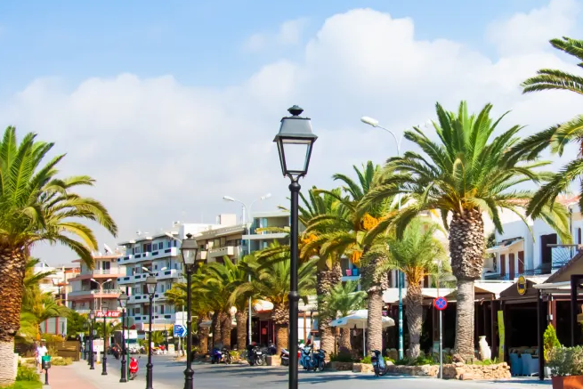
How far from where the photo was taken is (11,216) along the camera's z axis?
38529 mm

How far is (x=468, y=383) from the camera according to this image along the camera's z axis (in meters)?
37.1

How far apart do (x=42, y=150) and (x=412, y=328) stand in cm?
1776

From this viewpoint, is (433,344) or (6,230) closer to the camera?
(6,230)

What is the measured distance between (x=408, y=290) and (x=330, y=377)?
6.54m

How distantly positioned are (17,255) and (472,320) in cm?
1624

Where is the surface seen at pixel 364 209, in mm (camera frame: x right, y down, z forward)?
(2837, 589, 43823)

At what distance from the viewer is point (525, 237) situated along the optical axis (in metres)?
71.3

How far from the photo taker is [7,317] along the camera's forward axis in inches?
1536

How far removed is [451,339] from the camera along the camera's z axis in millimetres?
60099

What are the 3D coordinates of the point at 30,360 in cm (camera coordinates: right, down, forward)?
(-1362, 875, 6160)

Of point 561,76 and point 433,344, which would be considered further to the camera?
point 433,344

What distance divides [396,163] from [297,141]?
29585 millimetres

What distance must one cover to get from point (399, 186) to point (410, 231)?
881cm

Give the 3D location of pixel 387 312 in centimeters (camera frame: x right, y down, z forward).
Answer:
(551, 675, 6462)

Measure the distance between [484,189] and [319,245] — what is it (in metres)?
16.9

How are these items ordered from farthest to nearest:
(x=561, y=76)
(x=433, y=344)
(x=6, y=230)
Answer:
1. (x=433, y=344)
2. (x=6, y=230)
3. (x=561, y=76)

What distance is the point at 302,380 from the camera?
43.8m

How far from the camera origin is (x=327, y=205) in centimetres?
6097

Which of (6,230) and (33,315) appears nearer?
(6,230)

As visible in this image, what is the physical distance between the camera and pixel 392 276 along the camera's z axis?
231ft

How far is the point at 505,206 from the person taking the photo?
4165 centimetres

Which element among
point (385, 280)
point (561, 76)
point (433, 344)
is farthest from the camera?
point (385, 280)
